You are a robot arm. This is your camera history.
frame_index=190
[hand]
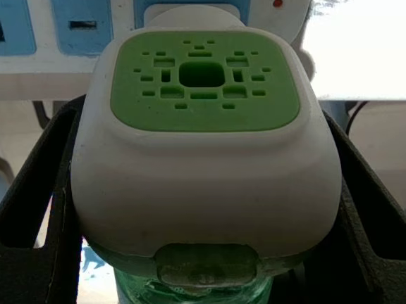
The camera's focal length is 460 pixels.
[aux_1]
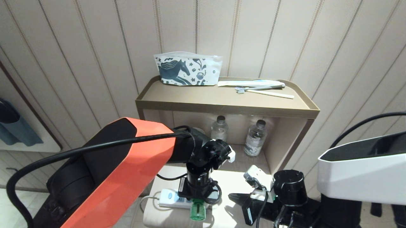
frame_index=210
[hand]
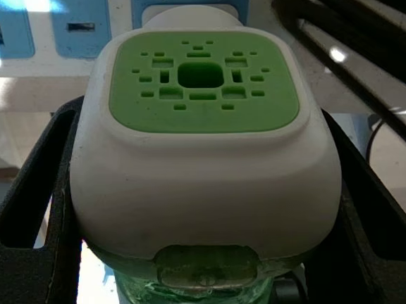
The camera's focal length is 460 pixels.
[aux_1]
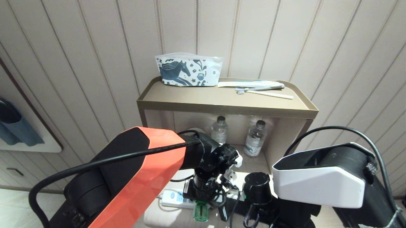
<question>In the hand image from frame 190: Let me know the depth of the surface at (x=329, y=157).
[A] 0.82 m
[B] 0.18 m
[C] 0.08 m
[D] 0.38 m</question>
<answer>C</answer>
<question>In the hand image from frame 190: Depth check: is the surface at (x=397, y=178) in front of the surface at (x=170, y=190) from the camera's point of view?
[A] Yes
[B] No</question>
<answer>B</answer>
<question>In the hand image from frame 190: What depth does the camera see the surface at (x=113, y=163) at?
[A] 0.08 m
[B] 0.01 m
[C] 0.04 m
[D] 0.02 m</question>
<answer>A</answer>
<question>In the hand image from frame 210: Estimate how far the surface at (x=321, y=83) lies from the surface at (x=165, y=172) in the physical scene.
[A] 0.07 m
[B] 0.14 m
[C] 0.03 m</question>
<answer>B</answer>
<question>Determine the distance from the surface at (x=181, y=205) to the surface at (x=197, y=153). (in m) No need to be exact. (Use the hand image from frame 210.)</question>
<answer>0.01 m.</answer>
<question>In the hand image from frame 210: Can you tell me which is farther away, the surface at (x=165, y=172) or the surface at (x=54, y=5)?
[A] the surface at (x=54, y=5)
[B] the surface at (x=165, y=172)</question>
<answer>A</answer>
